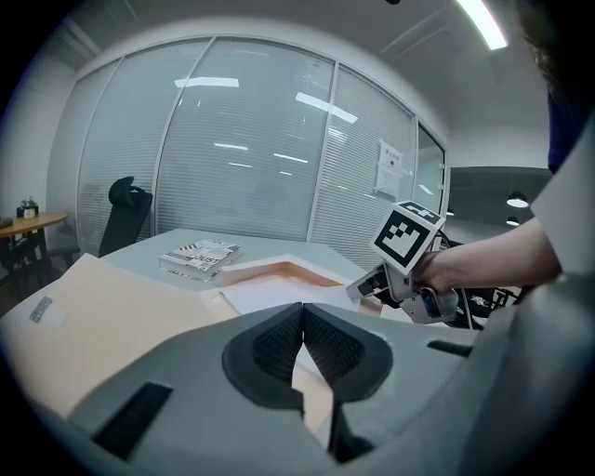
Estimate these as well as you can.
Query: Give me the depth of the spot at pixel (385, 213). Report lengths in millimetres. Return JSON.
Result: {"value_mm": 1157}
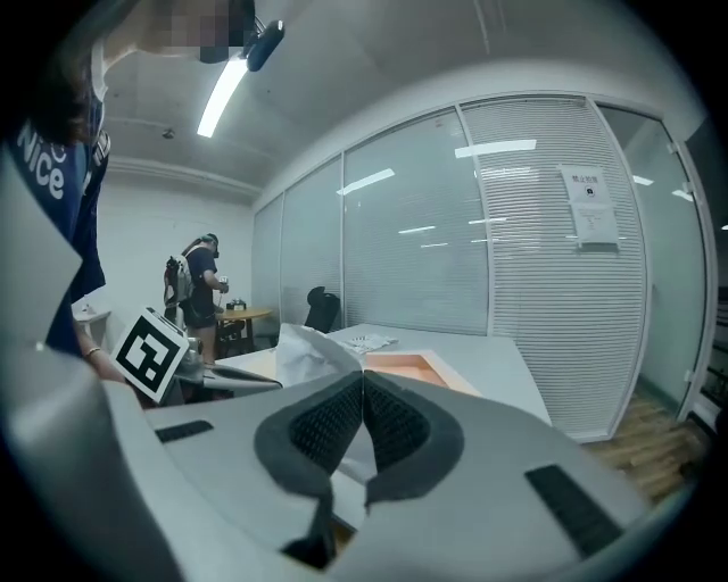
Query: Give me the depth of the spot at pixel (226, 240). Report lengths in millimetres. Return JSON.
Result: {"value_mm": 2473}
